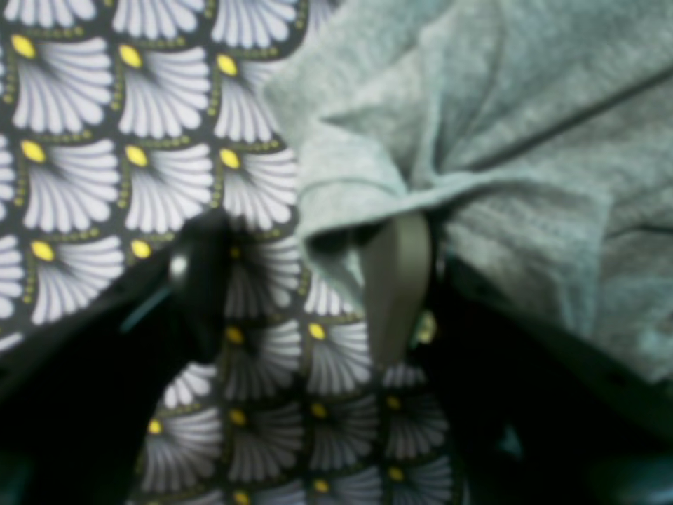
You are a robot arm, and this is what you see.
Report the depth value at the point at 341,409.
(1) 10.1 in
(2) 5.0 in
(2)
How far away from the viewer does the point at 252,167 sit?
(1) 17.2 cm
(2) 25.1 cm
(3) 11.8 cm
(3)
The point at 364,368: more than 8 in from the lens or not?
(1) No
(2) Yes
(1)
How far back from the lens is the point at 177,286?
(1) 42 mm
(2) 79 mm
(2)
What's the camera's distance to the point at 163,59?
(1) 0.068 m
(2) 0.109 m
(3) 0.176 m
(2)
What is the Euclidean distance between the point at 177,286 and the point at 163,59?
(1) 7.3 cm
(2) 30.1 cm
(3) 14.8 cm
(1)
